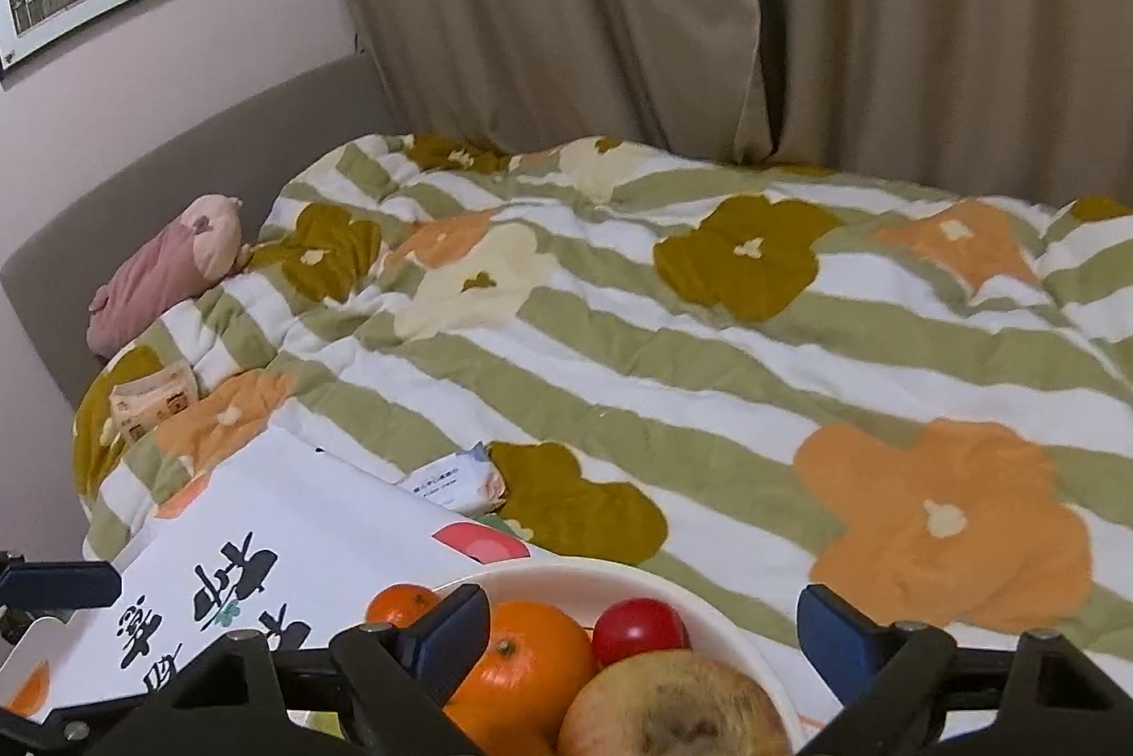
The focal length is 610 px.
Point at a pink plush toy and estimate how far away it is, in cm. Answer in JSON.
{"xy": [200, 247], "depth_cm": 85.0}
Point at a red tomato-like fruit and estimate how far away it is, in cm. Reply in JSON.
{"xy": [640, 624], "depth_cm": 21.4}
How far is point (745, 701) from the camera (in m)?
0.168
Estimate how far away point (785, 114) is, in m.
0.945
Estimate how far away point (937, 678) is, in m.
0.076
